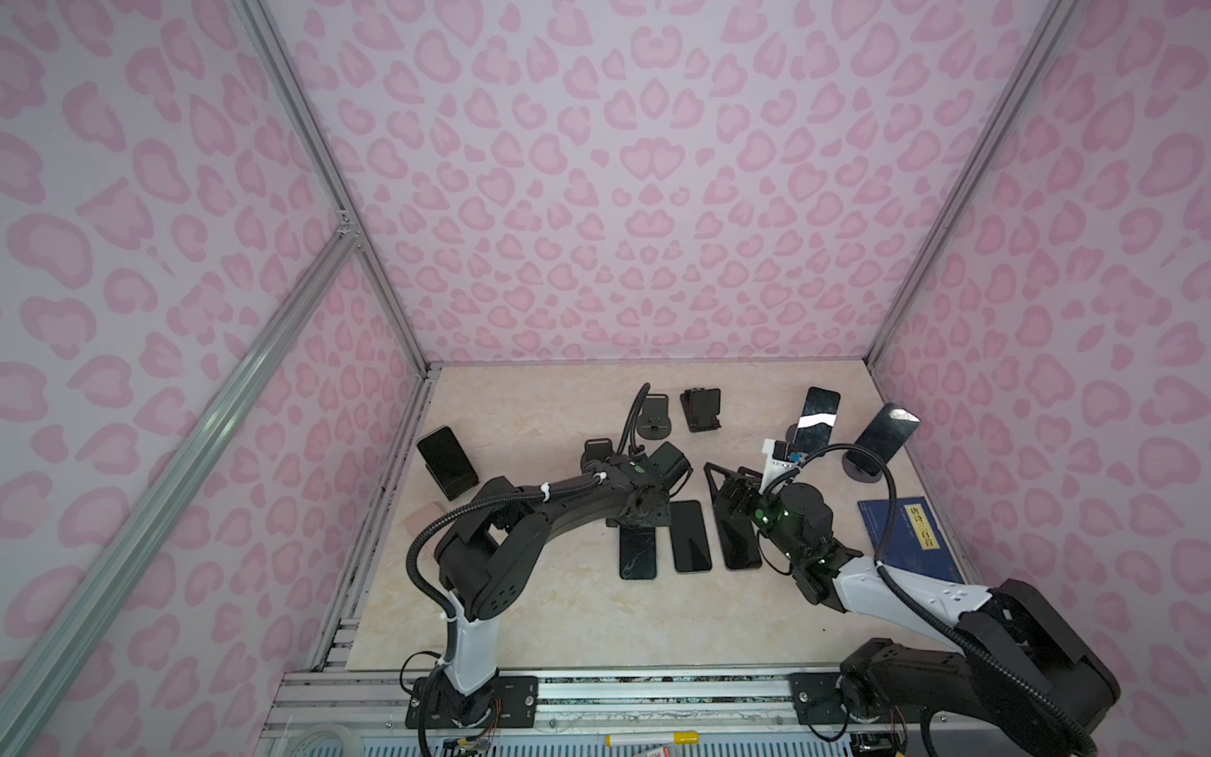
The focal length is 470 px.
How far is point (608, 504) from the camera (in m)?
0.622
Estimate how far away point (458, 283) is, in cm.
107.4
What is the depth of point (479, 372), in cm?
121.2
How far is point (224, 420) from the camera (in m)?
0.617
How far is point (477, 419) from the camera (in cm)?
111.1
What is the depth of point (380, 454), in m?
1.090
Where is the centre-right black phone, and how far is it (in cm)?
(689, 533), 92.9 cm
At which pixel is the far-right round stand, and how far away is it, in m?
(855, 472), 1.026 m
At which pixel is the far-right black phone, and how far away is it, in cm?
(887, 433), 94.2 cm
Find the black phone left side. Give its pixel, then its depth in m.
(446, 463), 0.923 m
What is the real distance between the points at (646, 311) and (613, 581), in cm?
62.4
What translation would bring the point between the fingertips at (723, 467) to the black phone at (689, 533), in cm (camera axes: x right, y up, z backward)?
-5.1, -14.0, -7.3
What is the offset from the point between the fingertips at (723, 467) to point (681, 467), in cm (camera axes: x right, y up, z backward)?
-8.8, 1.3, 9.5
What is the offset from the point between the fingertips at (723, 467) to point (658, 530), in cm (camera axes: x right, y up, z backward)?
-11.4, -13.3, -6.3
